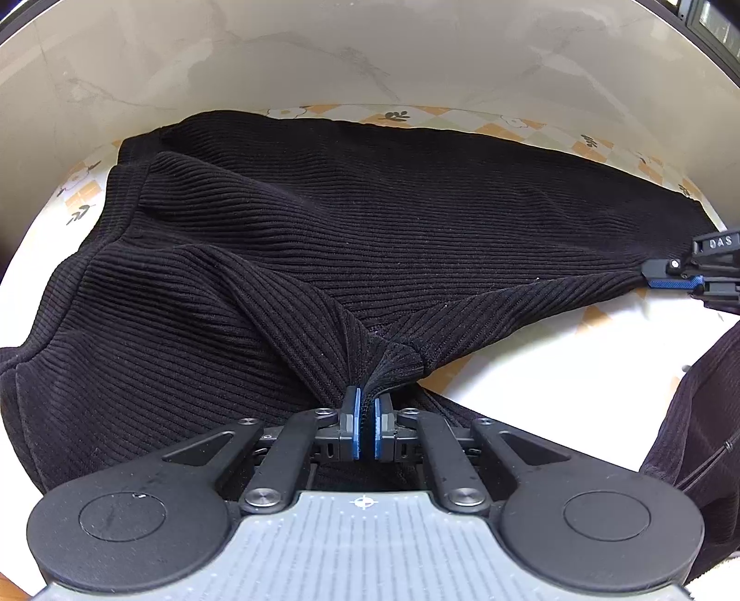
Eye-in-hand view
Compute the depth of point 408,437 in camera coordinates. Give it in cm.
9.8 centimeters from the camera.
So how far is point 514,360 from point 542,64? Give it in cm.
Roughly 43.2 centimeters in a straight line.
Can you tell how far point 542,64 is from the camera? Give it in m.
Point 542,64 sits about 0.342 meters away.
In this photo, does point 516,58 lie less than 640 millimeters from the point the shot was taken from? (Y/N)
Y
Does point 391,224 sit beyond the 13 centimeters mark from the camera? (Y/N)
Y
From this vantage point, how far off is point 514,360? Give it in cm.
18.7 centimeters or so.
